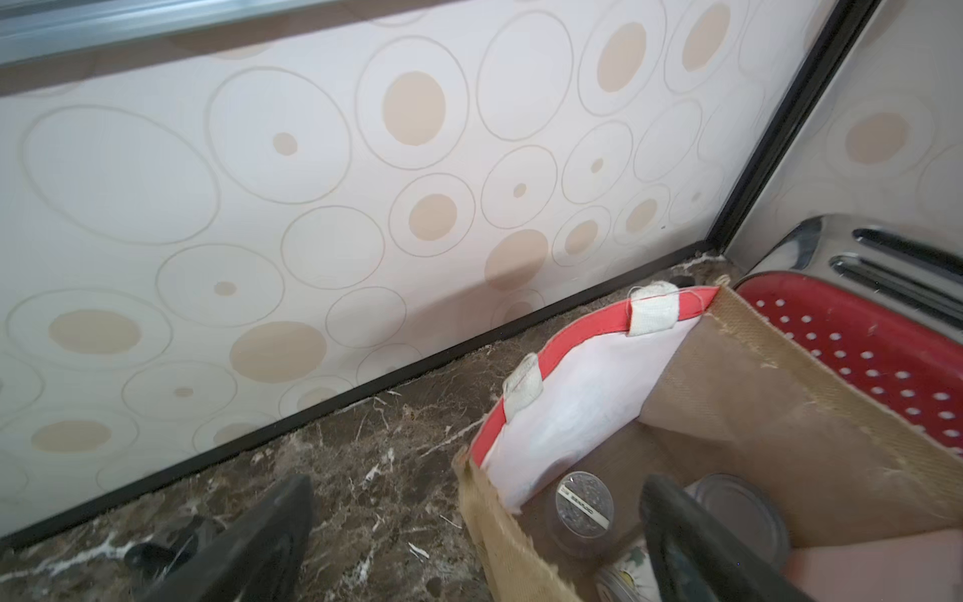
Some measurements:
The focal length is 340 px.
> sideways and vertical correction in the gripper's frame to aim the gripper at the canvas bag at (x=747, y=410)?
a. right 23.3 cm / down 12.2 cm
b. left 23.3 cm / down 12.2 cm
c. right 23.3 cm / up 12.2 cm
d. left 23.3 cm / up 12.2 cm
a.
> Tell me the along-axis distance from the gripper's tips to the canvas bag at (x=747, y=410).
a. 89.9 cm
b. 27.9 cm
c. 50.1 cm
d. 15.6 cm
d.
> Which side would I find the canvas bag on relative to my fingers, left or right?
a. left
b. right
b.
